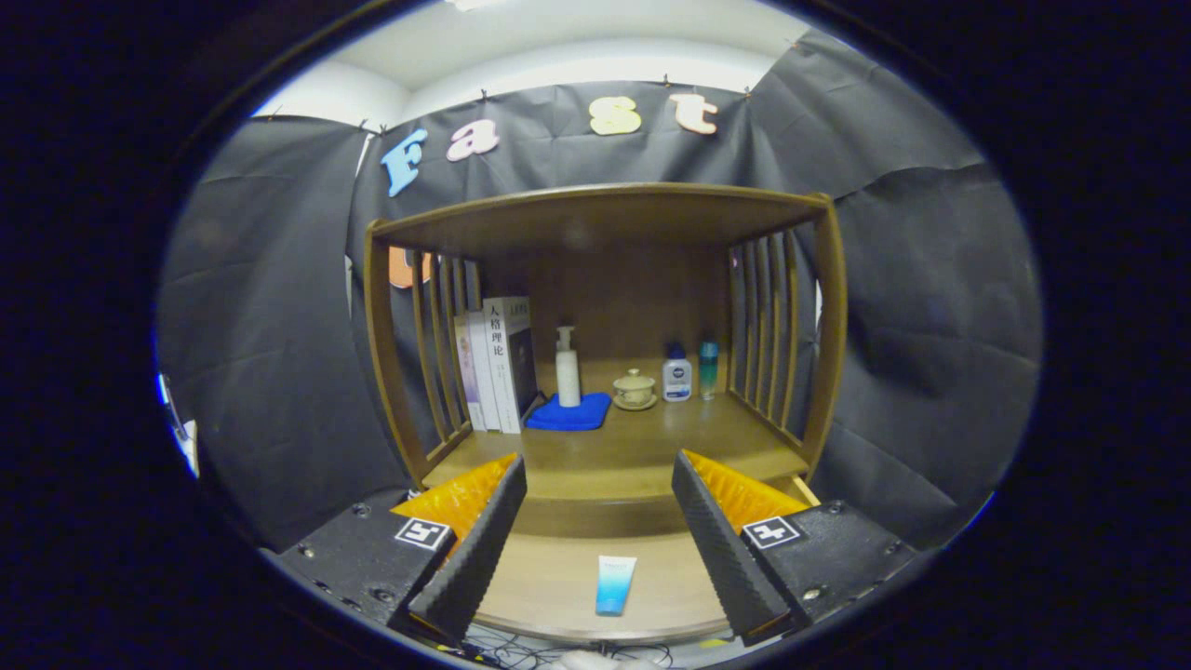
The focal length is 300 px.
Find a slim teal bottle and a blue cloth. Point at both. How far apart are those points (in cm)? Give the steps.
Slim teal bottle: at (709, 350), depth: about 59.1 cm
Blue cloth: at (555, 417), depth: about 52.9 cm
Gap in the image plane: about 33.5 cm
Depth gap = 59.1 - 52.9 = 6.2 cm
Distance = sqrt(gap in the image plane^2 + depth gap^2) = sqrt(33.5^2 + 6.2^2) = 34.1 cm
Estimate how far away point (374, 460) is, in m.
0.867
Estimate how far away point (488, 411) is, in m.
0.494
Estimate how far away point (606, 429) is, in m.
0.512
